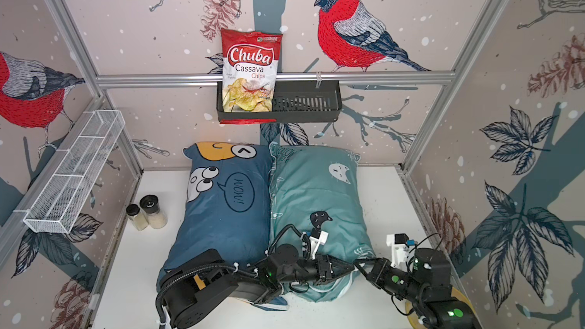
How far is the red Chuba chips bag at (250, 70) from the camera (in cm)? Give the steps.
Edges: (223, 70), (277, 70)
Physical span ≈ 16.7 cm
Span in the image = 277 - 223 = 54 px
Focal length ≈ 280 px
Distance = focal length · physical span / span in the image = 280 · 16.7 / 54 = 86.6 cm
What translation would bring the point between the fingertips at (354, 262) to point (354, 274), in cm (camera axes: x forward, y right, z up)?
0.4, -0.1, -3.4
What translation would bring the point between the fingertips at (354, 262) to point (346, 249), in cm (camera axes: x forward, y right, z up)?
9.0, 0.6, 1.6
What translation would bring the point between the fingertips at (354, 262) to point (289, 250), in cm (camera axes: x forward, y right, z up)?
-8.1, -18.7, 4.8
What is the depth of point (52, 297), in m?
0.776
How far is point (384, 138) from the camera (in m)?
1.178
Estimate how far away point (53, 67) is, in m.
0.790
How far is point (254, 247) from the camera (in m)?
0.848
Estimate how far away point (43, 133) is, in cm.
76.1
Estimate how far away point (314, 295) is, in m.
0.838
